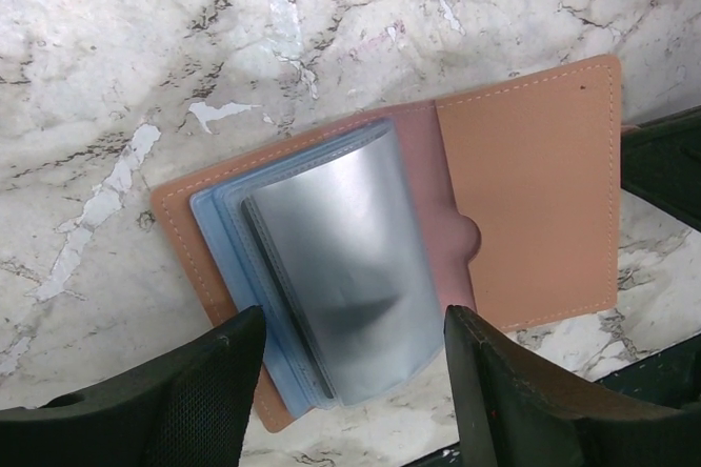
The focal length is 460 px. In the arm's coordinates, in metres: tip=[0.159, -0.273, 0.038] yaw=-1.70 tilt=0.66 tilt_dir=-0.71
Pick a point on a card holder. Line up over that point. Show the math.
Card holder: at (511, 144)
Going straight down, the gripper lands at: (344, 302)
Offset right in the image ≈ 0.059 m
Offset up in the image ≈ 0.053 m
Image right, in the arm's axes = (cos(yaw), sin(yaw)) = (cos(-1.70), sin(-1.70)) = (-0.129, -0.992)
Image up, in the arm's axes = (-sin(yaw), cos(yaw)) = (0.992, -0.129)
Move = offset right × image right + offset up × image up = 0.059 × (-0.129, -0.992) + 0.053 × (0.992, -0.129) = (0.045, -0.065) m
New position = tip + move = (0.159, -0.273) + (0.045, -0.065) = (0.204, -0.338) m
Length of the move = √(0.045² + (-0.065)²) = 0.079 m
Lined up before the move (within 0.02 m)? 0.079 ≥ 0.02, so no
